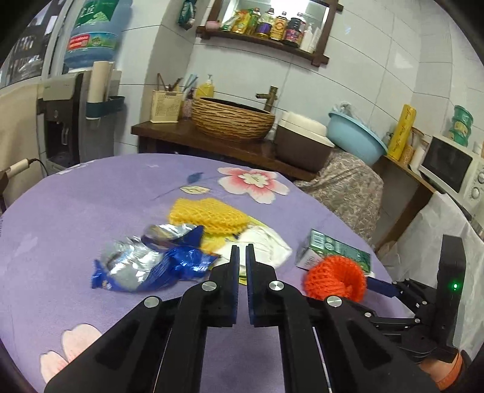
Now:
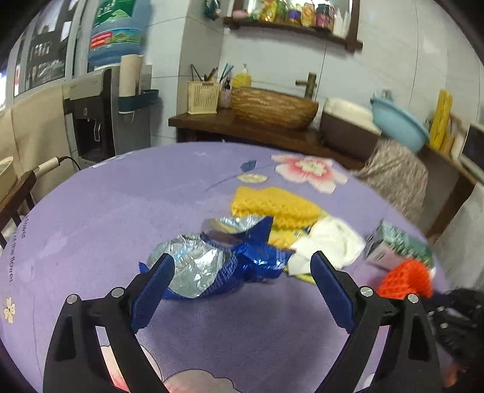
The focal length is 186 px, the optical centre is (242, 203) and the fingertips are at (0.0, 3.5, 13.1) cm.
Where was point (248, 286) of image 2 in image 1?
[181, 283]
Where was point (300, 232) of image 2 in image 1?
[231, 238]
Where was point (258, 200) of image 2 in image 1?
[191, 211]
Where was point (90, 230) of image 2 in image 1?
[55, 232]
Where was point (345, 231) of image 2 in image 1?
[272, 238]
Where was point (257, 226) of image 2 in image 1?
[190, 233]
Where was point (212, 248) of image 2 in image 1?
[151, 250]
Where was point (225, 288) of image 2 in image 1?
[159, 282]
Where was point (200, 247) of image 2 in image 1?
[143, 249]
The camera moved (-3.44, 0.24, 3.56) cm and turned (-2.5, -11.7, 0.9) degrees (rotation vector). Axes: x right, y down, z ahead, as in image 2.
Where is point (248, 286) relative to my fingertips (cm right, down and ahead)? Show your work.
In image 1: (181, 283)
Lens distortion: too large to triangulate
Estimated depth ≈ 16.8 cm
Right of the camera ≈ 0.6 cm
Down from the camera ≈ 8.1 cm
Offset = (right, down, depth) − fingertips = (0.6, 8.1, 16.8) − (0.0, 3.5, 13.1) = (0.6, 4.6, 3.7) cm
Between the fingers? no
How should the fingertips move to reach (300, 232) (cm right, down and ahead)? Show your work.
In image 1: (231, 238)
Lens distortion: too large to triangulate
Estimated depth ≈ 20.6 cm
Right of the camera ≈ 6.7 cm
Down from the camera ≈ 3.3 cm
Offset = (right, down, depth) − fingertips = (6.7, 3.3, 20.6) − (0.0, 3.5, 13.1) = (6.7, -0.2, 7.5) cm
Between the fingers? no
